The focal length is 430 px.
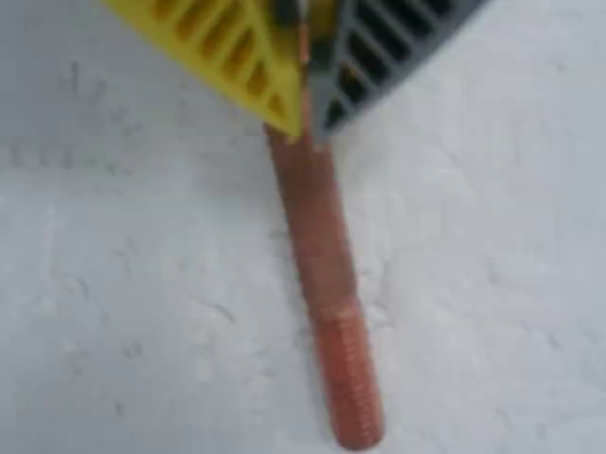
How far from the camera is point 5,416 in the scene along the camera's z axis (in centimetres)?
15.1

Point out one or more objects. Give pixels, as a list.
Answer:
- bolt [317,246]
